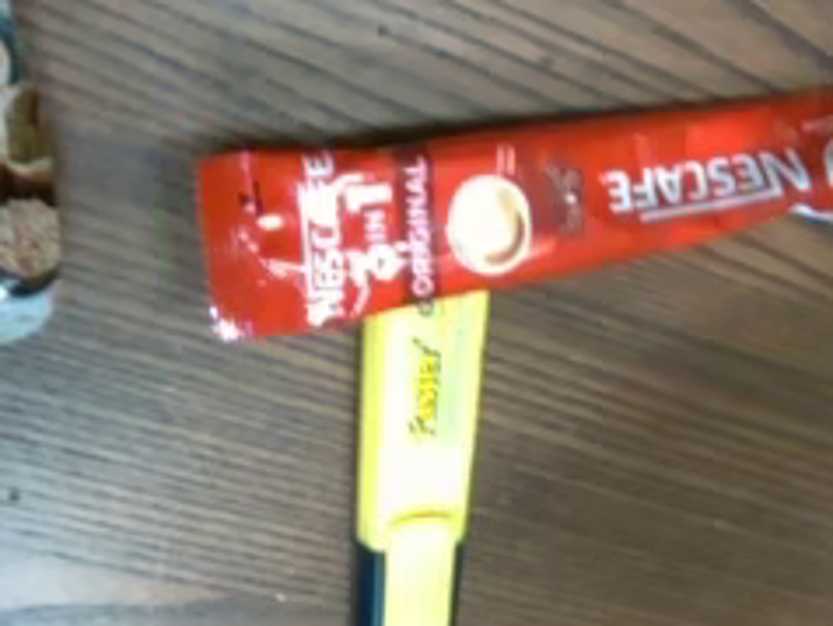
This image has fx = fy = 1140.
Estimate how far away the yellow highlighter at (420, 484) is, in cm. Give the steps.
Real size ≈ 2.4 cm
Edge pixels: (359, 478), (467, 489)
Apparent size = √((467 - 359)² + (489 - 478)²) = 109 px
Depth = focal length × real size / apparent size = 1140 × 2.4 / 109 = 25.1 cm
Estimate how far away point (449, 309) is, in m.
0.228
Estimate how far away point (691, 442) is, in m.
0.274
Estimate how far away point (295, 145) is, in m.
0.220
